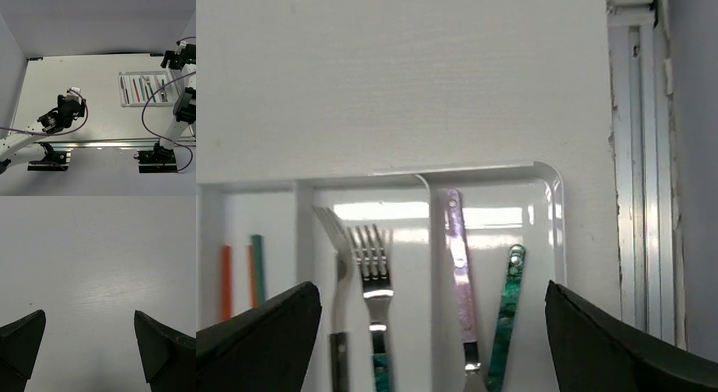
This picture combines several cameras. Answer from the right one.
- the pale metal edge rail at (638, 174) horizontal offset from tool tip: right by 6.1 in
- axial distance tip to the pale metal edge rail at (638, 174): 6.9 in
